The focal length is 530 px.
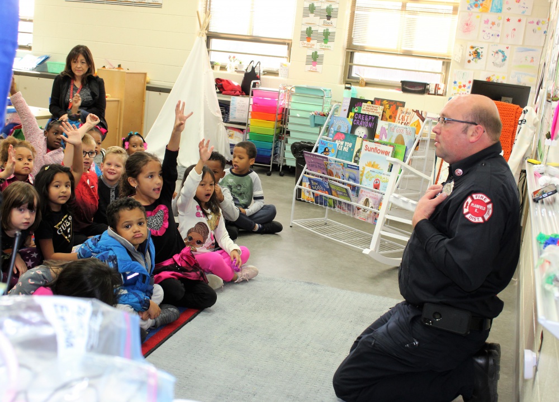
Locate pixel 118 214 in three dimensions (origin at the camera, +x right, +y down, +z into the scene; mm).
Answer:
(-742, 63, 2451)

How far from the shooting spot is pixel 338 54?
7.15m

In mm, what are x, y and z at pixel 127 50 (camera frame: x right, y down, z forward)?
(-2251, -2218, 7879)

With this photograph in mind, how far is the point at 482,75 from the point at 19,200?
202 inches

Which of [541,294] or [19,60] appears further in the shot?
[19,60]

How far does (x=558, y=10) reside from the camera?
13.0ft

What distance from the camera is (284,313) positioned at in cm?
296

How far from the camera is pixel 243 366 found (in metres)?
2.34

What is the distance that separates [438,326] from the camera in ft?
6.33

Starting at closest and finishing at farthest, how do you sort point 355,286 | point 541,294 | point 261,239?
point 541,294
point 355,286
point 261,239

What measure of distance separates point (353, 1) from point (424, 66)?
1.28 meters

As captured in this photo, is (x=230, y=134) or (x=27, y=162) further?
(x=230, y=134)

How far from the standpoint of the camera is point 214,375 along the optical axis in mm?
2238

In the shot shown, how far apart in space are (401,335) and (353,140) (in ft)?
9.12

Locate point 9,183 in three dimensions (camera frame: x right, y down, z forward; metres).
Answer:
(-1.45, -0.09, 2.85)

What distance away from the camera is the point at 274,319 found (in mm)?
2855

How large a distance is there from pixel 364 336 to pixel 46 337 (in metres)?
1.71

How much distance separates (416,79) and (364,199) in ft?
11.5

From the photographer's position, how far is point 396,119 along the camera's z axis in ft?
15.6

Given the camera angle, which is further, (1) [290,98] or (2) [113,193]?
(1) [290,98]

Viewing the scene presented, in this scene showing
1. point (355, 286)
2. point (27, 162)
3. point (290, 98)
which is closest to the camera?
point (27, 162)

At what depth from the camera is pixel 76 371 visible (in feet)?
2.08

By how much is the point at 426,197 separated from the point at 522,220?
2278 mm
